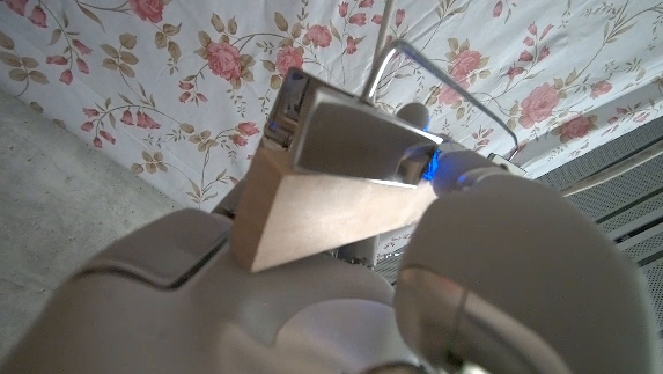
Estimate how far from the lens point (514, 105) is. Roughly 22.1in from the viewpoint.
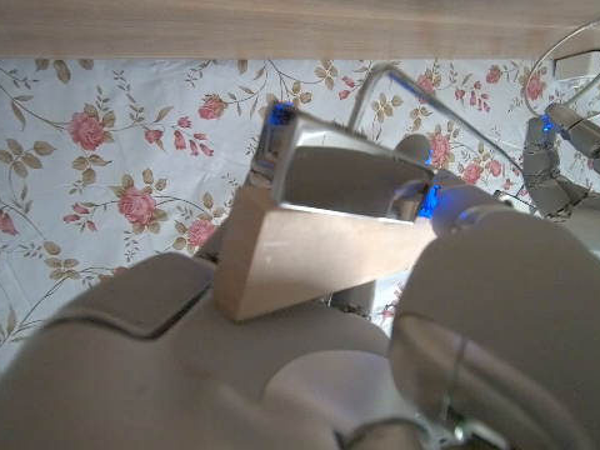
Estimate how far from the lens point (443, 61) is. Roughly 21.9in from the viewpoint.
